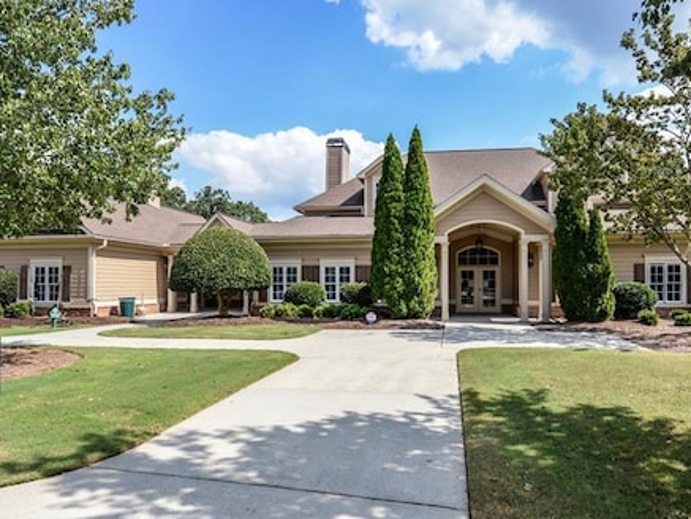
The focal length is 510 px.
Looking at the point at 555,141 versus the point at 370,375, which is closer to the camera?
the point at 370,375

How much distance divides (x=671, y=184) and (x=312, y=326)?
1139 cm

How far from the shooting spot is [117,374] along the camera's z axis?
29.4ft

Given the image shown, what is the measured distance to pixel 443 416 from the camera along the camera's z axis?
6209 mm

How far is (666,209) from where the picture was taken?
13.8 metres

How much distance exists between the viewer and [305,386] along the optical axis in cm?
794

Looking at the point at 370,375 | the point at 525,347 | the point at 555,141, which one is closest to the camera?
the point at 370,375

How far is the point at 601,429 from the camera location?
5.37m

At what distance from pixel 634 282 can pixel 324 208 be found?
14.2m

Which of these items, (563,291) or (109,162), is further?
(563,291)

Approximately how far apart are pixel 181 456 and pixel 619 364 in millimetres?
7902

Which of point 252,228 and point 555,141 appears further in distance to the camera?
point 252,228

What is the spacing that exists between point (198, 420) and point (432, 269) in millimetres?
12992

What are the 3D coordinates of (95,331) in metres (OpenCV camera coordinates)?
(-7.85, 2.30, 16.68)

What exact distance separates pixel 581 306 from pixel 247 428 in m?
13.7

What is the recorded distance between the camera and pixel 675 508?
3.49 m

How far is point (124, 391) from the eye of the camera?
757 centimetres

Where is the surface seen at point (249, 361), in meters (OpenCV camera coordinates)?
(-1.86, 2.00, 10.04)

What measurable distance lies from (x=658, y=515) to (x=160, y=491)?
377 cm

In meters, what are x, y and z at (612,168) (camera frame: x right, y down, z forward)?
(7.69, -2.61, 14.12)

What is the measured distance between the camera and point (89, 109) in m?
9.72

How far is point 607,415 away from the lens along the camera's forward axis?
19.5 ft

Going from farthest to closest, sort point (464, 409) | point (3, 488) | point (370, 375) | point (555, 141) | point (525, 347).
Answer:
point (555, 141)
point (525, 347)
point (370, 375)
point (464, 409)
point (3, 488)
